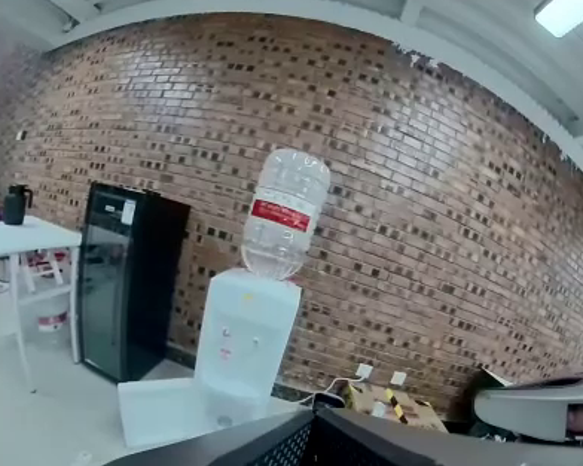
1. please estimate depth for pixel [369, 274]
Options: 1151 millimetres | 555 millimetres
1151 millimetres
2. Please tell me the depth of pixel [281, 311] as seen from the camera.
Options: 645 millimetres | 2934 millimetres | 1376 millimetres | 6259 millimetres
645 millimetres
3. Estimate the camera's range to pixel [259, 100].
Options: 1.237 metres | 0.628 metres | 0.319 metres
1.237 metres
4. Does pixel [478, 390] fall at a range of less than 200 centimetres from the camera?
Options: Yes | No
Yes
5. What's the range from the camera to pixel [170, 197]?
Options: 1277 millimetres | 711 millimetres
1277 millimetres
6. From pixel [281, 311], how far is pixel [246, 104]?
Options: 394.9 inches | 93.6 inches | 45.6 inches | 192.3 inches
45.6 inches
